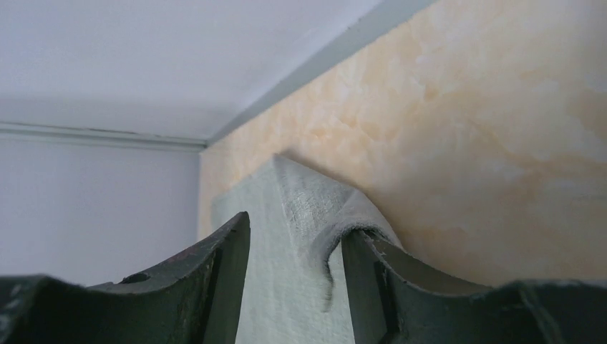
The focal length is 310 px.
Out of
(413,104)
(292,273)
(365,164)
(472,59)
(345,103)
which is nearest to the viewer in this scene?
(472,59)

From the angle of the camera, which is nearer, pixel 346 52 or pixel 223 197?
pixel 346 52

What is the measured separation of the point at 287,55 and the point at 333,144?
11.0 centimetres

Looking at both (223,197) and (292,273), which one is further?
(223,197)

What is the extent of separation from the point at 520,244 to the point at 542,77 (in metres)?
0.051

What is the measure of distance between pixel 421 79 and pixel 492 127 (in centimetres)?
4.2

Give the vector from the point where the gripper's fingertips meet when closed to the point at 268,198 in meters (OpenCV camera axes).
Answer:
(-0.029, 0.003, 0.144)

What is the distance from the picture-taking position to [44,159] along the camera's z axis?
643 millimetres

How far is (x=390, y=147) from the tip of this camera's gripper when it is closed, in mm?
57

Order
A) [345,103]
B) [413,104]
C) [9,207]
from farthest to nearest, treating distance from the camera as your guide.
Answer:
[9,207], [345,103], [413,104]

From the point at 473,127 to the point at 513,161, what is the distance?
0.020 m

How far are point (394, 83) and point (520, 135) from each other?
0.066 metres

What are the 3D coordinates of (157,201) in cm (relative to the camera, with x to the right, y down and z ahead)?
(-34.9, 6.6, 73.6)

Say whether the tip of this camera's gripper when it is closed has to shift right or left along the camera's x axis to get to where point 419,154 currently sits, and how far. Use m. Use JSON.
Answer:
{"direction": "right", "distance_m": 0.054}

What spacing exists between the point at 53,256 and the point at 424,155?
795 mm

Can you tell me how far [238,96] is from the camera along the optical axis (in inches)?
15.50

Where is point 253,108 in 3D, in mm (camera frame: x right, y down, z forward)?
(-62, -81, 383)

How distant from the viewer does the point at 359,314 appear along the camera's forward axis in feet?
0.330

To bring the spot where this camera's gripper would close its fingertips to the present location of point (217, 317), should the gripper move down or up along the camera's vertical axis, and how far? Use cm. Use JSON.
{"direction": "down", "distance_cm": 2.0}

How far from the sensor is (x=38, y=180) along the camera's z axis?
0.638 m

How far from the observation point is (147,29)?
23.4 cm

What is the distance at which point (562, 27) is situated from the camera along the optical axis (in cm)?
8.8

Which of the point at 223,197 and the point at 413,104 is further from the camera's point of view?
the point at 223,197

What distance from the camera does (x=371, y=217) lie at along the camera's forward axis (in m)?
0.142

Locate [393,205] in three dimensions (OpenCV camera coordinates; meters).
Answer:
(0.043, 0.015, 0.148)

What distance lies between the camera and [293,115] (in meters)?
0.259

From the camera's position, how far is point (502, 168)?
0.334 feet
